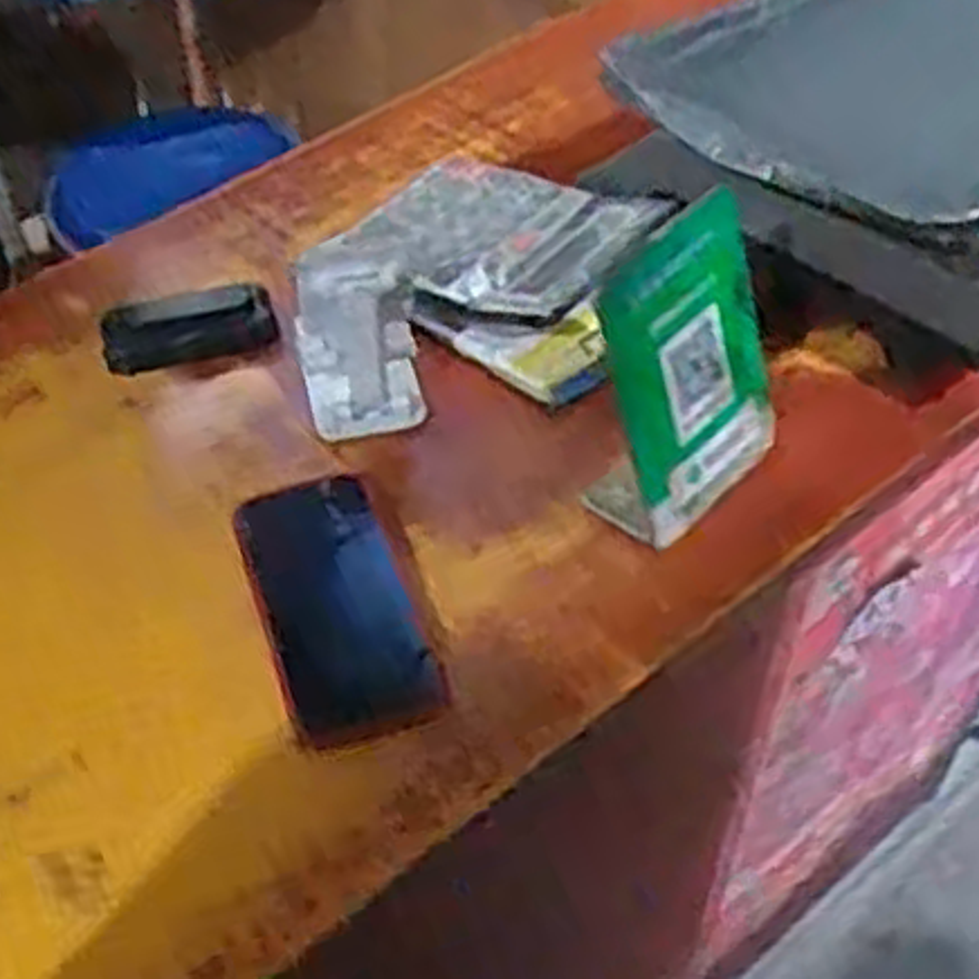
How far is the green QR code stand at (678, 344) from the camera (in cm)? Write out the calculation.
Endpoints: (698, 197), (673, 542)
True size ≈ 18.0 cm
Size in pixels = √((698 - 673)² + (542 - 197)²) = 346 px
Focal length ≈ 1330 px
Depth = focal length · true size / size in pixels = 1330 · 18.0 / 346 = 69.2 cm
